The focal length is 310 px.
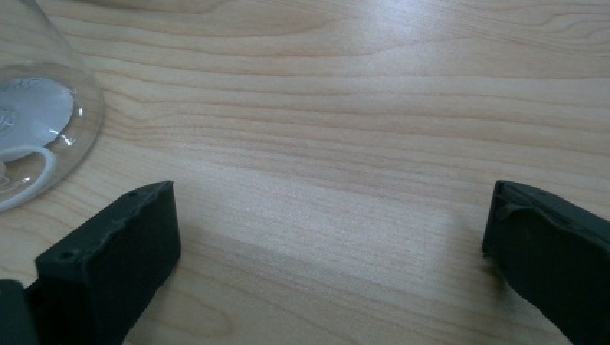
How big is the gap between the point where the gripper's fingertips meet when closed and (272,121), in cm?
3.3

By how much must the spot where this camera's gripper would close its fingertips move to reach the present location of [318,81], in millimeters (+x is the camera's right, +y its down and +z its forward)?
(-3, -43, 14)

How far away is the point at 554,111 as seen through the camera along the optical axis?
4.69 inches

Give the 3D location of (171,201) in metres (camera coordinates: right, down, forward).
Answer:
(-0.033, 0.007, 0.078)

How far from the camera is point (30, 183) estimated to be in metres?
0.102

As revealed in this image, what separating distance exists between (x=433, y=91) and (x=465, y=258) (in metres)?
0.065

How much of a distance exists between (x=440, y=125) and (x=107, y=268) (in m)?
0.111

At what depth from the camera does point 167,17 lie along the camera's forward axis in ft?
0.475

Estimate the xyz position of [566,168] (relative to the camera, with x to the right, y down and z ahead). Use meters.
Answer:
(0.091, -0.001, 0.108)

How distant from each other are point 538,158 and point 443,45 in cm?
6.1

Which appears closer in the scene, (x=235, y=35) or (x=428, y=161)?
(x=428, y=161)

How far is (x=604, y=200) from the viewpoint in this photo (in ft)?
0.335

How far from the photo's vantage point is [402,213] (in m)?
0.101

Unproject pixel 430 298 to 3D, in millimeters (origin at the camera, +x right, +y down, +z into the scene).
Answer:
(36, 36, 89)

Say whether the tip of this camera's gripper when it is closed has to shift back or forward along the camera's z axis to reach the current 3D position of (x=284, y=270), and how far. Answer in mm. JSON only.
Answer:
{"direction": "back", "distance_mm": 20}

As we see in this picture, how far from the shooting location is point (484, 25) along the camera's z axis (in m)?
0.141

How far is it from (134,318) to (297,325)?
1.62 inches

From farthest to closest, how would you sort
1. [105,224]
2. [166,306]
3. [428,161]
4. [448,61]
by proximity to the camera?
[448,61], [428,161], [166,306], [105,224]

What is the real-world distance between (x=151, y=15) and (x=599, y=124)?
192mm

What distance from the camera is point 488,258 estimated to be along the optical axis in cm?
9.4

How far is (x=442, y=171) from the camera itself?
10.7 cm

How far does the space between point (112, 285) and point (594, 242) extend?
9.0cm

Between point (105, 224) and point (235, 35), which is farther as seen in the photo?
point (235, 35)

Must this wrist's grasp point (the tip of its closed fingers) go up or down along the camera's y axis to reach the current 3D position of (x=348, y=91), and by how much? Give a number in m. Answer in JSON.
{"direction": "up", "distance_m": 0.039}

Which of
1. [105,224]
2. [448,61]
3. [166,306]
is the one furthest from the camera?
[448,61]

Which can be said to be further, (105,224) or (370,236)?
(370,236)

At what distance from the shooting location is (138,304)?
0.066 meters
